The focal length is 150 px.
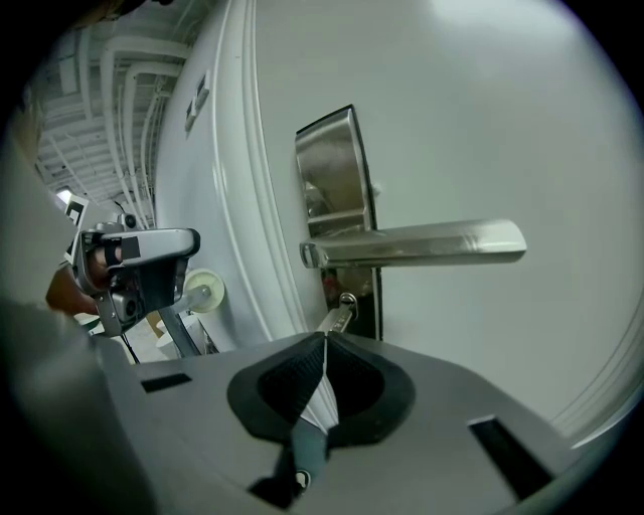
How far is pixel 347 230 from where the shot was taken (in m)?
0.14

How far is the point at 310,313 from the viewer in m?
0.23

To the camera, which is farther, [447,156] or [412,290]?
[412,290]

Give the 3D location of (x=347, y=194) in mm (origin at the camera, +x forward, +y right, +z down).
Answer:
(131, 20, -57)

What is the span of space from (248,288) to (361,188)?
0.24 metres

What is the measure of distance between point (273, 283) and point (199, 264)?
51.1 centimetres

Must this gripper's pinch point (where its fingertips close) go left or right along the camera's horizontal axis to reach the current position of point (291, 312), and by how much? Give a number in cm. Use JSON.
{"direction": "left", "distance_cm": 5.1}

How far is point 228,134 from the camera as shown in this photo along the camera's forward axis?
18.0cm

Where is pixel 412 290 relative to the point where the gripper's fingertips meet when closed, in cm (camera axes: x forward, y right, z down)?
(2.8, 9.1, -2.2)

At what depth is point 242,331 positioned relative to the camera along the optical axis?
18.11 inches

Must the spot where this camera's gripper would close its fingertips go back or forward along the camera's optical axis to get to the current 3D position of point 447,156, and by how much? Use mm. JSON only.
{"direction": "back", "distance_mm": 20}

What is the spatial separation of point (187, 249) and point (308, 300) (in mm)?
165

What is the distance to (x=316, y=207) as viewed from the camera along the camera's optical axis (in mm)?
153

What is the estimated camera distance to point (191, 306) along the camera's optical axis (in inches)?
12.12

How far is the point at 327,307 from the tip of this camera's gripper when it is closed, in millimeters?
83

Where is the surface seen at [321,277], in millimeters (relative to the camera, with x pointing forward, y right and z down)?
(177, -5, 22)

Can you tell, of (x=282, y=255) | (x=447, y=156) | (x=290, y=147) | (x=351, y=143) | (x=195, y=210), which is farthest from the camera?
(x=195, y=210)

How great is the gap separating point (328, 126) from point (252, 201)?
5.86 inches

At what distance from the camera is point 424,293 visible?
5.05 inches

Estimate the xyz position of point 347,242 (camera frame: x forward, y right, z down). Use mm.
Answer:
(88, 13, -9)

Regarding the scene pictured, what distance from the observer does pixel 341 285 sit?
165 millimetres

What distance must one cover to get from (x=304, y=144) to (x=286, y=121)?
5.6 cm

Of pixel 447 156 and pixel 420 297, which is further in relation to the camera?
pixel 420 297

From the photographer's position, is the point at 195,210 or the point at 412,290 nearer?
the point at 412,290

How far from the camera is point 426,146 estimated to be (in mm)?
92

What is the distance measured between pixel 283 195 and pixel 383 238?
155 millimetres

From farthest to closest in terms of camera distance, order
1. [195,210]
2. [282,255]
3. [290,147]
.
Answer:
[195,210] → [282,255] → [290,147]
